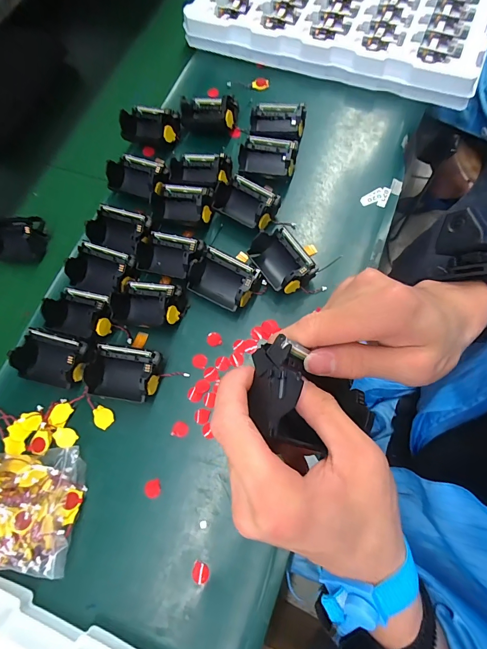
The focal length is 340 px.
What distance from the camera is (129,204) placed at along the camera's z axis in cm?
44.3

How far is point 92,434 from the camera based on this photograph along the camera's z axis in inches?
13.93

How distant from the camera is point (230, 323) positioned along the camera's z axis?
38.9 centimetres

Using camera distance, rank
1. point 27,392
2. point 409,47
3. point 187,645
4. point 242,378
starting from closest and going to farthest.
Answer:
point 242,378, point 187,645, point 27,392, point 409,47

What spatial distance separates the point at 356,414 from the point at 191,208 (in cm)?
32.8

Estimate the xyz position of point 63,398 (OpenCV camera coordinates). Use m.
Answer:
(-0.197, 0.081, 0.369)

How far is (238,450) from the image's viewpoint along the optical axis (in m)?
0.153

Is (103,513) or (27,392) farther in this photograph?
(27,392)

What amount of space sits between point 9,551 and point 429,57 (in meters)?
0.750

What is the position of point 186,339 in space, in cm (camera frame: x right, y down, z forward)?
(-6.5, 1.8, 38.7)

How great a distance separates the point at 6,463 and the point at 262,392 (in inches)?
12.09

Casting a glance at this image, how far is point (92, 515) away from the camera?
32.9 cm

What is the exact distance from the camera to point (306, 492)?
0.154 m

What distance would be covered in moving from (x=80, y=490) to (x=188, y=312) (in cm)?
21.3

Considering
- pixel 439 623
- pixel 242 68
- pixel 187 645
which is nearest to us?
pixel 439 623

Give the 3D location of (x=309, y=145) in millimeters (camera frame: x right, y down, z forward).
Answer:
(91, -248, 465)

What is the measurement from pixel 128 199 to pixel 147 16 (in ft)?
2.435

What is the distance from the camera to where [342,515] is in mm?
158

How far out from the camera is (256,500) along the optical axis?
146 millimetres

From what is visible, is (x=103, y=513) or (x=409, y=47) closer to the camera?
(x=103, y=513)

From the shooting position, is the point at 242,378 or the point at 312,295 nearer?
the point at 242,378

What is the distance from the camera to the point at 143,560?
31.8cm

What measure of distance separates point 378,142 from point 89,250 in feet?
1.309
